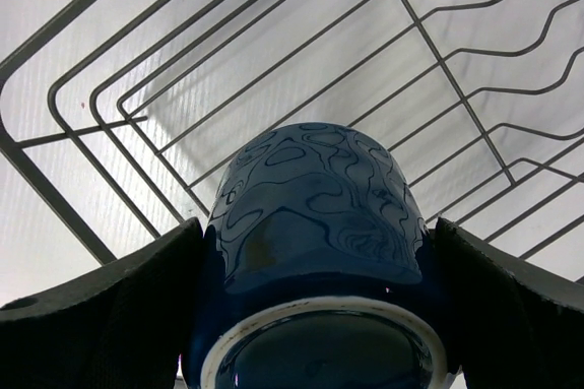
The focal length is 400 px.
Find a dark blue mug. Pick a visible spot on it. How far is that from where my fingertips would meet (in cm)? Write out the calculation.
Where the fingertips would meet: pixel (318, 226), depth ≈ 14.9 cm
Dark blue mug: pixel (323, 316), depth ≈ 9.5 cm
Forward = object depth − fingertip depth = 9.5 − 14.9 = -5.4 cm
Right of the fingertips ≈ 0.2 cm
Down from the fingertips ≈ 1.4 cm
Total distance = √(forward² + right² + down²) = √((-5.4)² + 0.2² + 1.4²) = 5.6 cm
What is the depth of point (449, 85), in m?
0.29
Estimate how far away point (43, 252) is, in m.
0.30
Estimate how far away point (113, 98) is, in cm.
27.6
